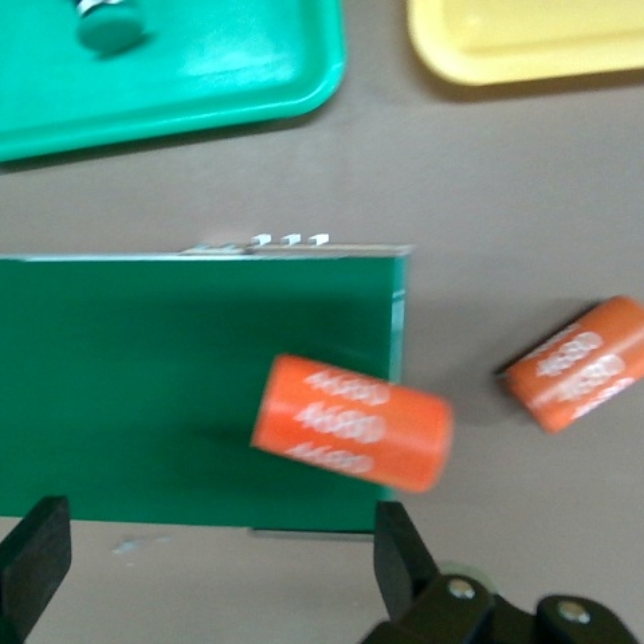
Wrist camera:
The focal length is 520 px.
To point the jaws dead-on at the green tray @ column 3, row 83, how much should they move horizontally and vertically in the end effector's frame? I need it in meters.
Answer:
left 0.146, then up 0.189
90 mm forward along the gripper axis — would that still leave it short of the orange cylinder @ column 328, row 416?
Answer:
no
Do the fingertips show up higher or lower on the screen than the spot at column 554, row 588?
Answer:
higher
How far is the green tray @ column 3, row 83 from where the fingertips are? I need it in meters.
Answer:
0.297
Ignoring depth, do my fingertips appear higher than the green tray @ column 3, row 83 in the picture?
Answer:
no
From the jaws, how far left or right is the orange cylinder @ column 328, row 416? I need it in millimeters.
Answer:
right 38
